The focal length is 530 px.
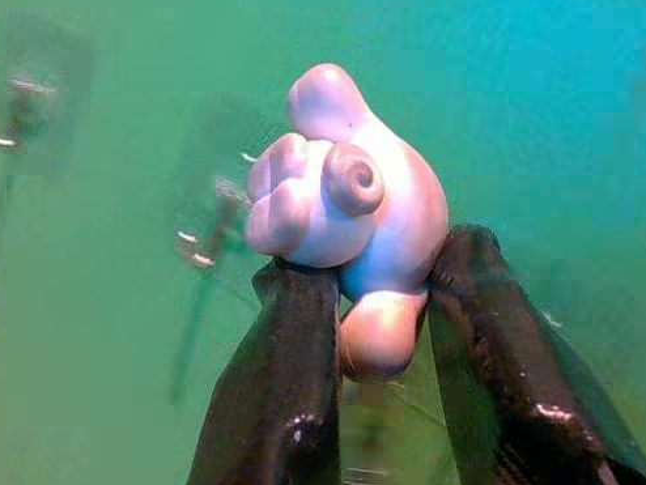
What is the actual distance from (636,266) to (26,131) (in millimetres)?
214

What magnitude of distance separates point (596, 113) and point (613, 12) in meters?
0.024

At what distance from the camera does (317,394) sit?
0.065m

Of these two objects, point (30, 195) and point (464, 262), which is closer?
point (464, 262)

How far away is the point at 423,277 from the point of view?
9.1 cm

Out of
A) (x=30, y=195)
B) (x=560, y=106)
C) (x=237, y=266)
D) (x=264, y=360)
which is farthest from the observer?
(x=30, y=195)

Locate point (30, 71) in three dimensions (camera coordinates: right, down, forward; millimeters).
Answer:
(-113, -66, 206)

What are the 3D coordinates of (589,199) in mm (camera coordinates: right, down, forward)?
(66, -11, 129)

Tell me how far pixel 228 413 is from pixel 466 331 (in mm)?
34

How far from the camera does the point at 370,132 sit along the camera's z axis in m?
0.095

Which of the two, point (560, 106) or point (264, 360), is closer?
point (264, 360)

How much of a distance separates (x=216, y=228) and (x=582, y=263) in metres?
0.110

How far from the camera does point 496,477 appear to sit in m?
0.068

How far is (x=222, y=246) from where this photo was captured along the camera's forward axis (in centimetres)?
17.4

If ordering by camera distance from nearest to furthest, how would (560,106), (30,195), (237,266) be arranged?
(560,106), (237,266), (30,195)

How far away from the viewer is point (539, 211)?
13.4cm

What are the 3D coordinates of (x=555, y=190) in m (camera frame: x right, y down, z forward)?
(0.059, -0.013, 0.132)

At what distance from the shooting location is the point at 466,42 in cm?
13.9

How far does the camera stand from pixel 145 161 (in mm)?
186

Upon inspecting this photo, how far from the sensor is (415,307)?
90 mm

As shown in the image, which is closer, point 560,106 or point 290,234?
point 290,234

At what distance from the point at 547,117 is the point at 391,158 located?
0.208 feet

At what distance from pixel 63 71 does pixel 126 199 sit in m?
0.057
